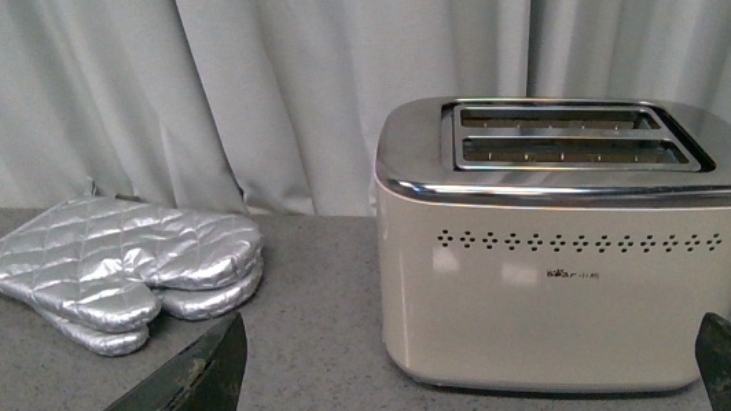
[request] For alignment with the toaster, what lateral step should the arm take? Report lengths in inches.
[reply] right: 3.1 in
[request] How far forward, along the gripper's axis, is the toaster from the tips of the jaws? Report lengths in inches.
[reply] 7.6 in
